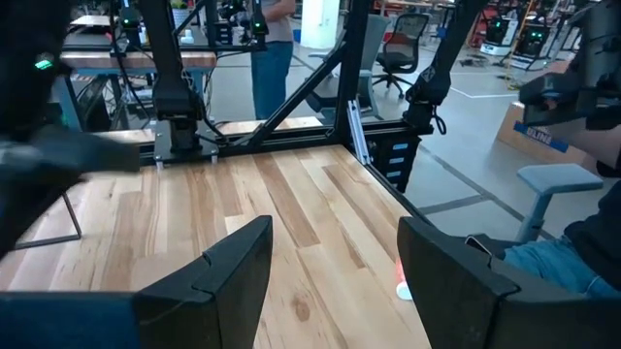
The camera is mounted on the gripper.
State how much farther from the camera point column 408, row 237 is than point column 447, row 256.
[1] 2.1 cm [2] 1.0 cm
1
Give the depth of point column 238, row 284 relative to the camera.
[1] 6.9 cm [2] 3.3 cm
1
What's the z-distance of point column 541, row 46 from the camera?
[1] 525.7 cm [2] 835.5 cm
1
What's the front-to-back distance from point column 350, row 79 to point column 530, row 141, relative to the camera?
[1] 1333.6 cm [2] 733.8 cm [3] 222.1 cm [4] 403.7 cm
3
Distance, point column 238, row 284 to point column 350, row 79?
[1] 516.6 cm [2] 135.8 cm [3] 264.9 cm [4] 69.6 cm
4
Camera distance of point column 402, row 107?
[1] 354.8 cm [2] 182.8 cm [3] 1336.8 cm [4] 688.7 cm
1
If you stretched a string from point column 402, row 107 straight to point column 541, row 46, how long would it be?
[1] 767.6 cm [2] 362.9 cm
2
